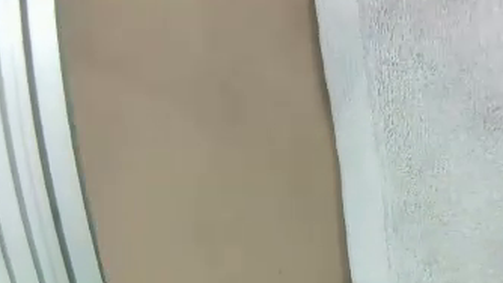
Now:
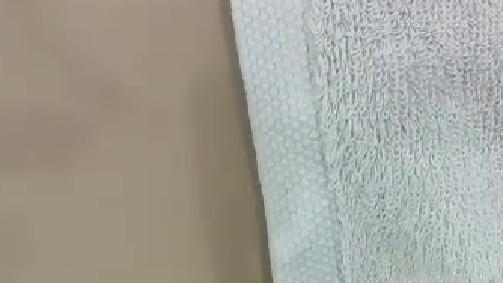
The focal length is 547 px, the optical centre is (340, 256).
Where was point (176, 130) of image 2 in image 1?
[284, 120]
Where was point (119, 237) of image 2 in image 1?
[245, 187]
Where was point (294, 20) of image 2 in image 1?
[353, 55]
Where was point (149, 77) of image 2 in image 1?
[267, 89]
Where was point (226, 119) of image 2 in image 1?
[314, 113]
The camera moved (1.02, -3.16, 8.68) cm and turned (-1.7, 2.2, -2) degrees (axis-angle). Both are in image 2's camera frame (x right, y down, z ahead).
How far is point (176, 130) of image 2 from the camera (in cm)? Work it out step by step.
Same point in image 1: (284, 120)
Lens distortion: too large to triangulate
Depth by eye ~ 12.3 cm
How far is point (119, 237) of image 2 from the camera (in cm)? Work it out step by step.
Same point in image 1: (245, 187)
Lens distortion: too large to triangulate
Depth by eye ~ 13.4 cm
